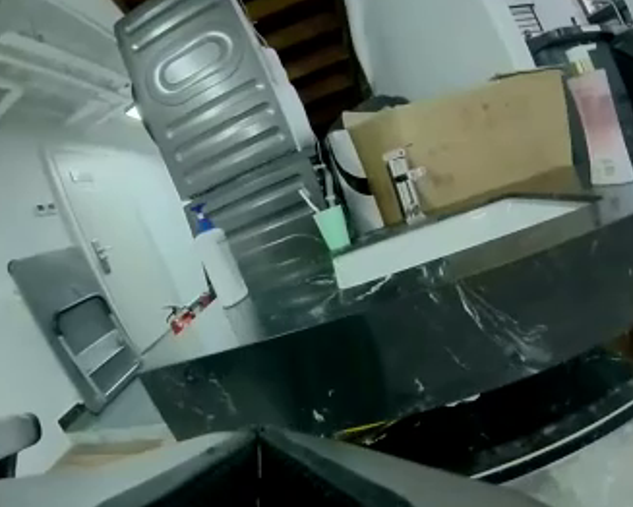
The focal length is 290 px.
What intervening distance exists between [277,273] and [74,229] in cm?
206.4

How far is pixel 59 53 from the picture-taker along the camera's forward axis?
1.31 metres

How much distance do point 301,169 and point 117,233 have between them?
2.36 metres

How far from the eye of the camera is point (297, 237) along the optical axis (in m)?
1.04

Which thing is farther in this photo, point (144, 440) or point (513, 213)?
point (144, 440)

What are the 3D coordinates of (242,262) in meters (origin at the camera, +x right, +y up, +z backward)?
(-0.272, -0.031, -1.061)

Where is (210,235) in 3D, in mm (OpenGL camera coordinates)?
(-191, 36, -505)

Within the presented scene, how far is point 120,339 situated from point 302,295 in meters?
2.07

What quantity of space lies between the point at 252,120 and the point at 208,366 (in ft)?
2.91

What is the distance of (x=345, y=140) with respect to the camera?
1.65 metres

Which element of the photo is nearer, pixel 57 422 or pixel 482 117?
pixel 482 117

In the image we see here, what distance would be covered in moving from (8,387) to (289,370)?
1.96 metres

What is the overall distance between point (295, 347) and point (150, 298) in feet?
9.32

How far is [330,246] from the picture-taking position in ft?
2.34

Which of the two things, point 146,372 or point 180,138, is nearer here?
point 146,372

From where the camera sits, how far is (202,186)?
1003 mm

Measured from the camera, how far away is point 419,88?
166.2 centimetres

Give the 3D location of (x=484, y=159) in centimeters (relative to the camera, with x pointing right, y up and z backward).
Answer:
(44.2, 24.7, -73.0)

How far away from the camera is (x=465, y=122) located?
701mm

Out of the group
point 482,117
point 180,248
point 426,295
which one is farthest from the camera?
point 180,248

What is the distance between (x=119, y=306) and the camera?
215.5 cm

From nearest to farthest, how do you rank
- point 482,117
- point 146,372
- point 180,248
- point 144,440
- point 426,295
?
point 426,295 < point 146,372 < point 482,117 < point 144,440 < point 180,248

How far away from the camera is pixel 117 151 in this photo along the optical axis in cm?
278.6
